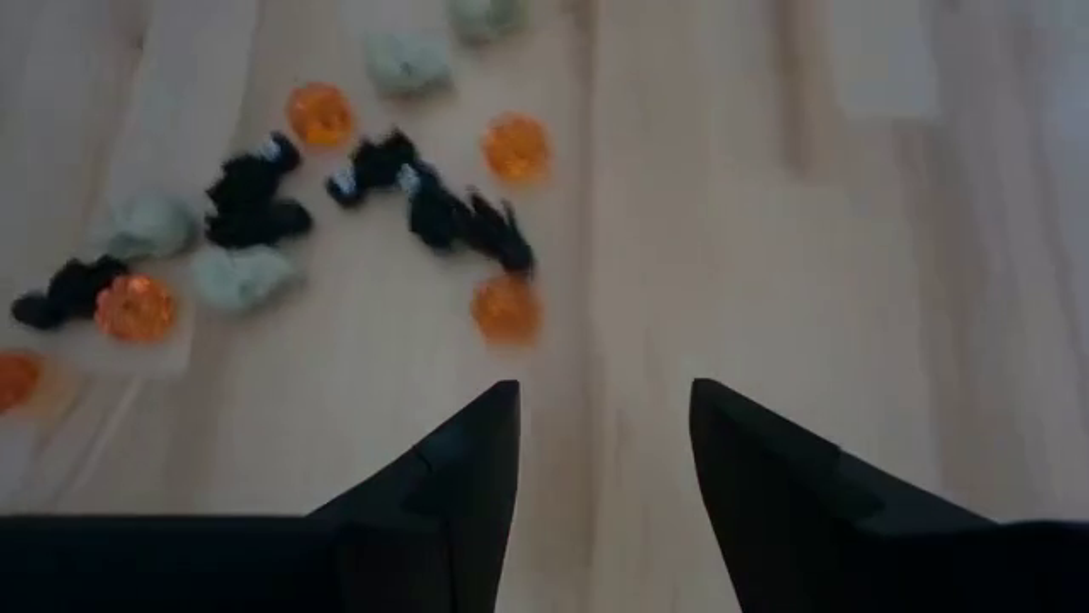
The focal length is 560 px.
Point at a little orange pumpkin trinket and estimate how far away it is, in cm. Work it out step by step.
Location: (138, 312)
Opposite edges: (136, 274), (136, 341)
Span in pixels = 341 - 274 = 67 px
Real span: about 2.3 cm
Depth = focal length * real span / span in pixels = 560 * 2.3 / 67 = 19.2 cm
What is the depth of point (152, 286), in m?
0.192
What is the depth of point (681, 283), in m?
0.193
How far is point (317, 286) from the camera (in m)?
0.195
